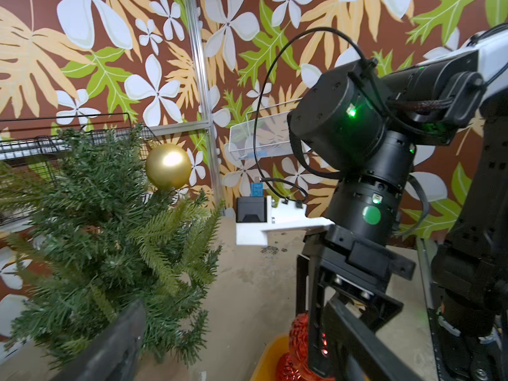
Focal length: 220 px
If this photo were flipped left-to-right, would the faceted red ornament @ column 298, row 333 appear to the right or left of the shiny gold ornament @ column 168, row 165?
Left
From the camera's view, to catch the faceted red ornament @ column 298, row 333 before it topples sideways into the shiny gold ornament @ column 168, row 165, put the support on its right or left side?
Left
Calling sorted(objects, key=lambda o: o.y) on pixel coordinates with y pointing down, which is first, the shiny gold ornament @ column 168, row 165 or the faceted red ornament @ column 298, row 333?
The shiny gold ornament
